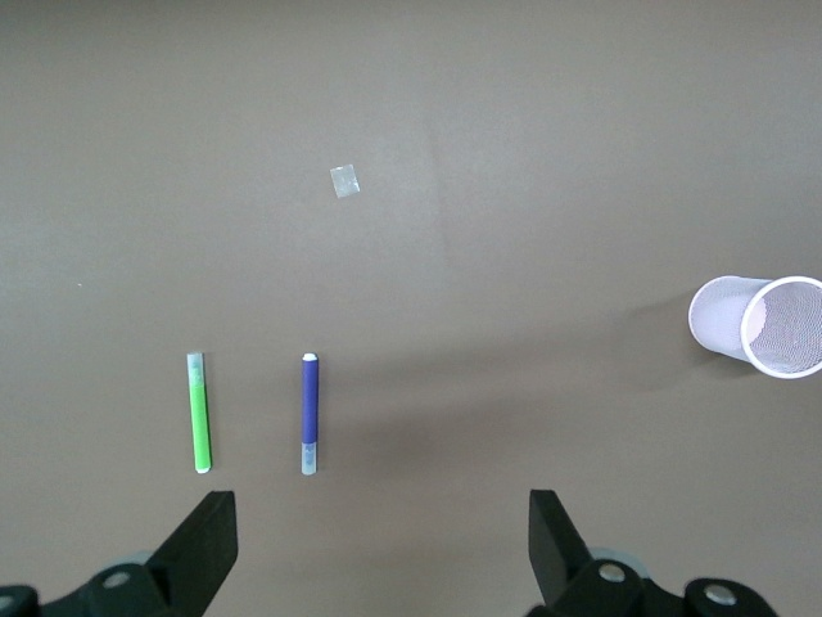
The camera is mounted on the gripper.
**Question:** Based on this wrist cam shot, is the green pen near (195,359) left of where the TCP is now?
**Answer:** Yes

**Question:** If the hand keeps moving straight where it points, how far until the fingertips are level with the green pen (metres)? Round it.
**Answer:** 0.36 meters

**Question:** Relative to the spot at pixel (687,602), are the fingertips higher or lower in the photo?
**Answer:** Higher

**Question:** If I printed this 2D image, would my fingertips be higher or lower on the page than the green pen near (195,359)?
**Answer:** Lower

